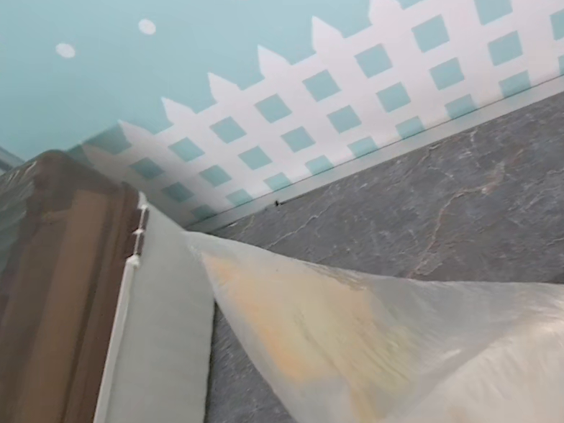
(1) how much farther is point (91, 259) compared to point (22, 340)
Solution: Approx. 0.063 meters
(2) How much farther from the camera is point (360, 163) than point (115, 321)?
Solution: Approx. 0.133 meters
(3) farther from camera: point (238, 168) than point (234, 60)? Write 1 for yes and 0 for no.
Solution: 1
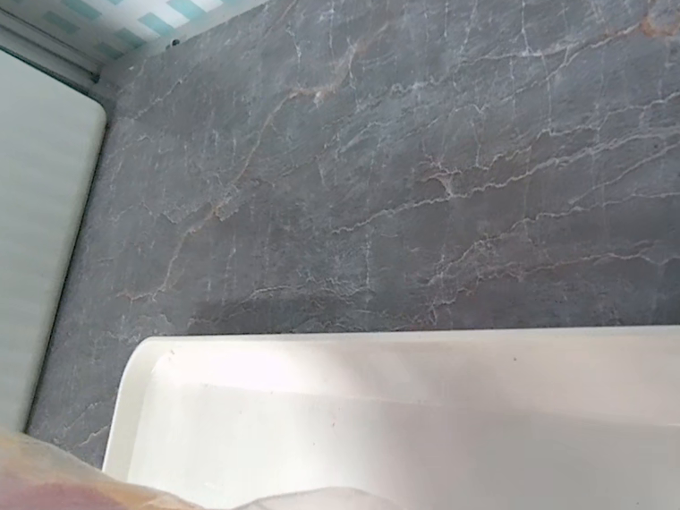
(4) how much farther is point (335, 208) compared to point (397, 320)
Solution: Approx. 0.054 meters
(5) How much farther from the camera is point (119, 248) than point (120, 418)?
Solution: Approx. 0.141 meters
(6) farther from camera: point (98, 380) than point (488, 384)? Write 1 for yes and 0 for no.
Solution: 1
